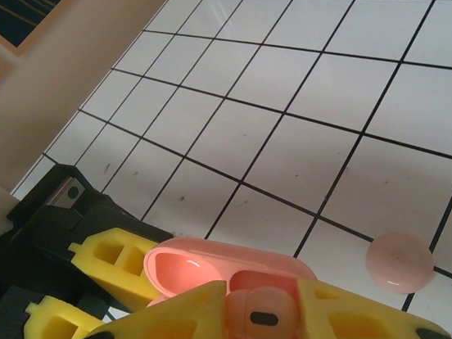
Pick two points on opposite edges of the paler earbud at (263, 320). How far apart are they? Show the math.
Actual size ≈ 1.6 cm
Endpoints: (242, 337), (293, 298)
Size in pixels = √((293 − 242)² + (337 − 298)²) = 64 px
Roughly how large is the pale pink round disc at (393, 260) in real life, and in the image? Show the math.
Actual size ≈ 5.0 cm
Endpoints: (366, 255), (432, 269)
Size in pixels = √((432 − 366)² + (269 − 255)²) = 67 px
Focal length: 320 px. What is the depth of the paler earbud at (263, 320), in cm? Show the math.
Depth = focal length × actual size / size in pixels = 320 × 1.6 / 64 = 8.0 cm
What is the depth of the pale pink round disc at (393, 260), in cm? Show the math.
Depth = focal length × actual size / size in pixels = 320 × 5.0 / 67 = 23.9 cm
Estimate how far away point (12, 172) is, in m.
0.595
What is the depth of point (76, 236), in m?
0.127
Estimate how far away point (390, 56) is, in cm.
36.7
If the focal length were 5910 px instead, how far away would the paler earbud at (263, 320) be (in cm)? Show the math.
Depth = focal length × actual size / size in pixels = 5910 × 1.6 / 64 = 147.8 cm
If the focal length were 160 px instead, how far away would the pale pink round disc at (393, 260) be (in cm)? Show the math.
Depth = focal length × actual size / size in pixels = 160 × 5.0 / 67 = 11.9 cm
